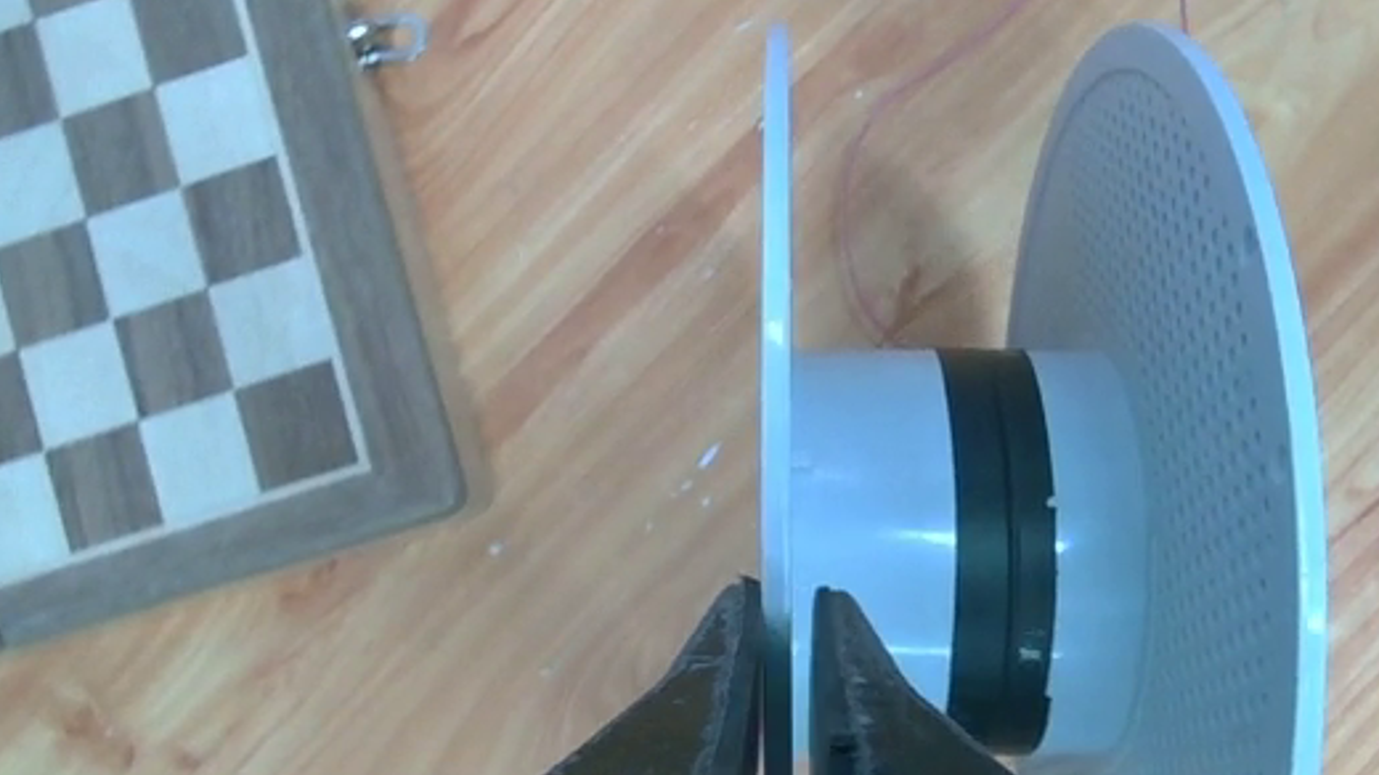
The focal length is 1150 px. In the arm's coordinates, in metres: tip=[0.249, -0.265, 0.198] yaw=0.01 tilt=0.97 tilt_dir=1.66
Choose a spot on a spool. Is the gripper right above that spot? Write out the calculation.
Spool: at (1054, 489)
Going straight down, the gripper lands at: (857, 582)
Gap right in the image: about 0.040 m
Gap up in the image: about 0.020 m
Image right, in the arm's axes = (cos(yaw), sin(yaw)) = (cos(0.01), sin(0.01)) = (1.000, 0.010)
Image up, in the arm's axes = (-sin(yaw), cos(yaw)) = (-0.010, 1.000)
Move = gap right * image right + gap up * image up = 0.040 * (1.000, 0.010) + 0.020 * (-0.010, 1.000) = (0.040, 0.020) m
Target = tip + move = (0.249, -0.265) + (0.040, 0.020) = (0.289, -0.245) m
Length of the move = sqrt(0.040^2 + 0.020^2) = 0.045 m
Lined up (within 0.02 m)? 0.045 >= 0.02, so no
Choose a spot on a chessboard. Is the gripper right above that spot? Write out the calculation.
Chessboard: at (46, 391)
Going straight down, the gripper lands at: (857, 582)
Gap right in the image: about -0.233 m
Gap up in the image: about 0.050 m
Image right, in the arm's axes = (cos(yaw), sin(yaw)) = (cos(0.01), sin(0.01)) = (1.000, 0.010)
Image up, in the arm's axes = (-sin(yaw), cos(yaw)) = (-0.010, 1.000)
Move = gap right * image right + gap up * image up = -0.233 * (1.000, 0.010) + 0.050 * (-0.010, 1.000) = (-0.234, 0.048) m
Target = tip + move = (0.249, -0.265) + (-0.234, 0.048) = (0.015, -0.217) m
Length of the move = sqrt((-0.234)^2 + 0.048^2) = 0.239 m
Lined up (within 0.02 m)? 0.239 >= 0.02, so no
